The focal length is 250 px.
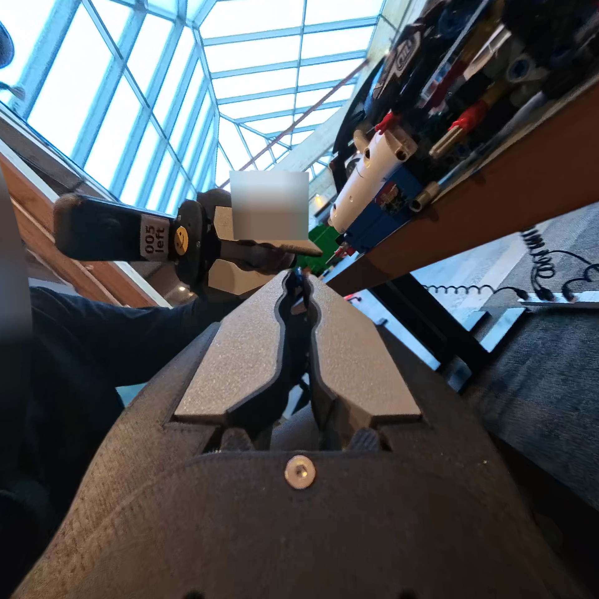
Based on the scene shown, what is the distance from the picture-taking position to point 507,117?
3.98 inches

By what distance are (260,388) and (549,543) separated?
46.1cm

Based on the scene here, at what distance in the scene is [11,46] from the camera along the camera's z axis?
1.529 meters

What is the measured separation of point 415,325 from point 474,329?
11.55 inches

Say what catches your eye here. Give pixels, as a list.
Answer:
- glass roof [259, 48]

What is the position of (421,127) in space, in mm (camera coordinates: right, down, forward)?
(64, -90, 132)

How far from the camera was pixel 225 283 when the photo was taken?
200 mm

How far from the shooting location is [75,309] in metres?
0.352

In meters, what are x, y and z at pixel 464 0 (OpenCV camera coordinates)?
(0.052, -0.094, 0.079)

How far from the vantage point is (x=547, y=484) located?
1.061 feet

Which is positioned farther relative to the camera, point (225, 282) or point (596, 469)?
point (596, 469)

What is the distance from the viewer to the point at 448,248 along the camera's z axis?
0.140m

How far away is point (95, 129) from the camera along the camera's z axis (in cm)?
370.7

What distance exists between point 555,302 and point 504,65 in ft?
3.675

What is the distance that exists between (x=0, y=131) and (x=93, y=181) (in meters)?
0.985

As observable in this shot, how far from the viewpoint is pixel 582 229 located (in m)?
1.118

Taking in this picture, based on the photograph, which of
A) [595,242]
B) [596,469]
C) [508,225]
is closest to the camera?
[508,225]

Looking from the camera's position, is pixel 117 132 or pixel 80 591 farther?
pixel 117 132
